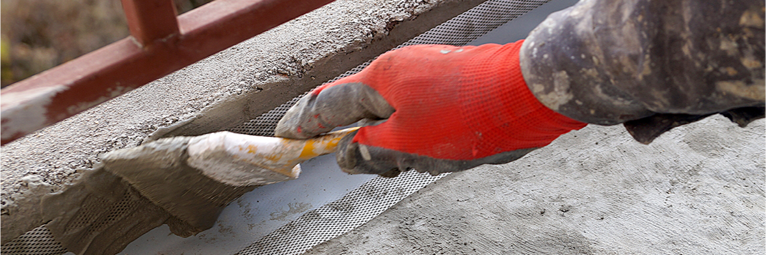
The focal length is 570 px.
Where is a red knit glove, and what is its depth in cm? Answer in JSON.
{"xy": [430, 111], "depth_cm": 32.5}
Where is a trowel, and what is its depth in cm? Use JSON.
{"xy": [211, 168], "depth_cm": 42.3}
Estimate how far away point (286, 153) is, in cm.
40.7
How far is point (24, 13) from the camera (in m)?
0.41
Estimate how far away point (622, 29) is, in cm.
26.9
